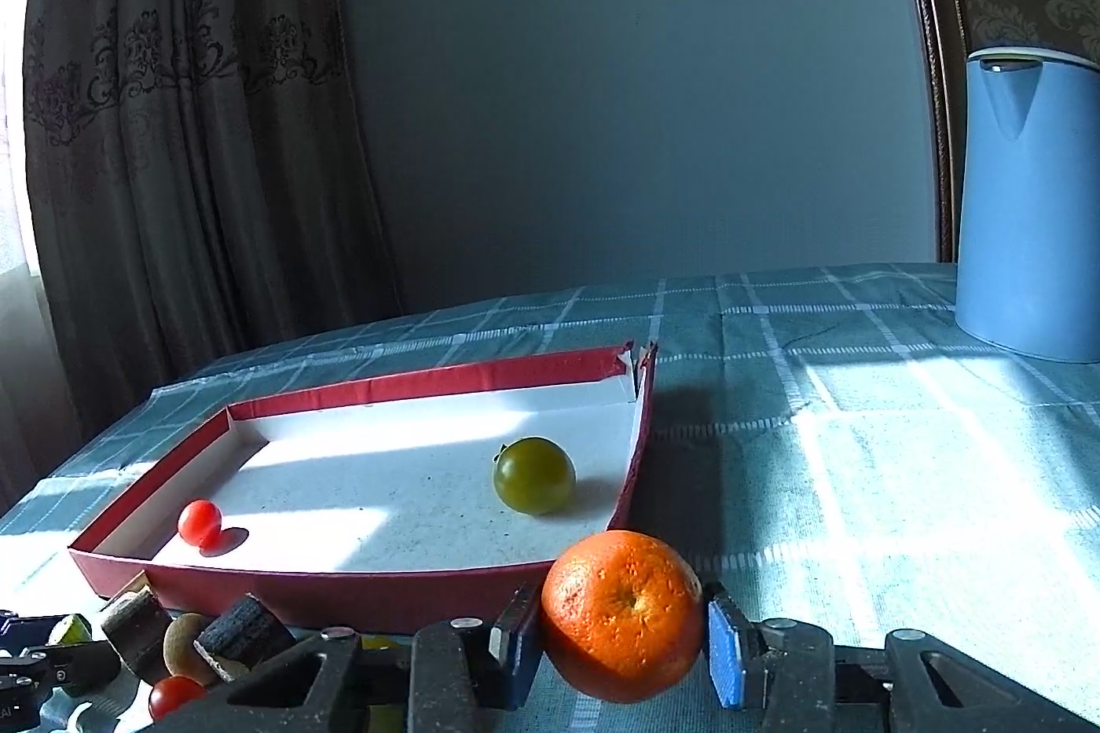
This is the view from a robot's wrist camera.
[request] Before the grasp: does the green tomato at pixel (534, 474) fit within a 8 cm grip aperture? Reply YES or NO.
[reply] YES
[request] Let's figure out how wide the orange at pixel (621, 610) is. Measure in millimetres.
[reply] about 33 mm
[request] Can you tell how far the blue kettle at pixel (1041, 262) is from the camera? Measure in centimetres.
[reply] about 32.5 cm
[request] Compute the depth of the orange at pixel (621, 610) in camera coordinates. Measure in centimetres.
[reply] about 11.6 cm
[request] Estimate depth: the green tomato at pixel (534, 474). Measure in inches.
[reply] about 9.9 in
